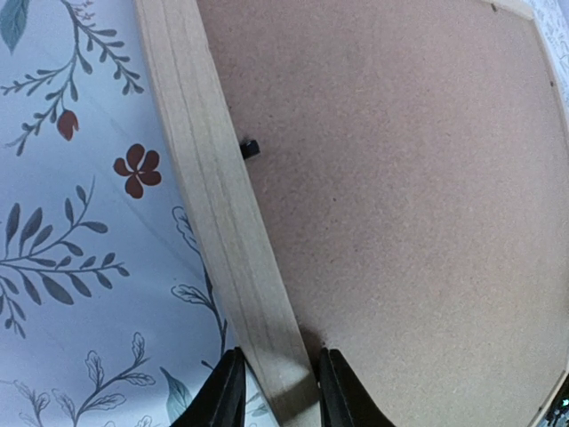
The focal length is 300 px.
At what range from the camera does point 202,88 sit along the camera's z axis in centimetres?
8.9

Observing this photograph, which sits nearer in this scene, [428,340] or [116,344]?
[116,344]

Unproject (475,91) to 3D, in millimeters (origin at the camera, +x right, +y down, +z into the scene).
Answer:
(112, -69, 143)

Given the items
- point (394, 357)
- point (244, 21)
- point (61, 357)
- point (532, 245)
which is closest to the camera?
point (61, 357)

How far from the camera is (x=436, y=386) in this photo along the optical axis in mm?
135

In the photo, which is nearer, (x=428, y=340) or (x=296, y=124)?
(x=296, y=124)

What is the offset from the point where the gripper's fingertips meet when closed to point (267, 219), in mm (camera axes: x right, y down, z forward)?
(-5, -48, 12)

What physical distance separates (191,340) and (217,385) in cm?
3.3

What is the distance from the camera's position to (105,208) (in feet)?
0.290

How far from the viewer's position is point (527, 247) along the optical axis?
163 mm

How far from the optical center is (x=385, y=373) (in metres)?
0.123

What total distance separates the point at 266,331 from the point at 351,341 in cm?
4.4

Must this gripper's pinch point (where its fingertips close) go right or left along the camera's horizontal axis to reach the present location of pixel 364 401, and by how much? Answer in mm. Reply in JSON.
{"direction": "right", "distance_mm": 20}

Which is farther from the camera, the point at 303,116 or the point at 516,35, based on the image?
the point at 516,35

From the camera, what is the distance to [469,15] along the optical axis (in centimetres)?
14.5

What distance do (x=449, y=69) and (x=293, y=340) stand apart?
0.153 metres

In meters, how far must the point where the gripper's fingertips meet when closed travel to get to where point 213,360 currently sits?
0.027

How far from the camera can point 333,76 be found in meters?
0.113

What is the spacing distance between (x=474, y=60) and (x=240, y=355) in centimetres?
19.8

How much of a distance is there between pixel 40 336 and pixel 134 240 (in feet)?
0.174

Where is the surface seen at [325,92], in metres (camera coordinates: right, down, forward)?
(0.017, -0.046, 0.112)

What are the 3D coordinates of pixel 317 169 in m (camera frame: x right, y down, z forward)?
(0.013, -0.015, 0.111)

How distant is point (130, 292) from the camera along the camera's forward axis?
0.091m

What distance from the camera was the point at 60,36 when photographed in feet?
0.260

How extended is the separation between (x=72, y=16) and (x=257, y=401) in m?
0.170

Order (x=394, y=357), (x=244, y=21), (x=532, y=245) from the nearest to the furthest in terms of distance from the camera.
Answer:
(x=244, y=21) → (x=394, y=357) → (x=532, y=245)

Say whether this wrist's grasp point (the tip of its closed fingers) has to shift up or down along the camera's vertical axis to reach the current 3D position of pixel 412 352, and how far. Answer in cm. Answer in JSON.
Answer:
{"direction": "down", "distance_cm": 1.8}
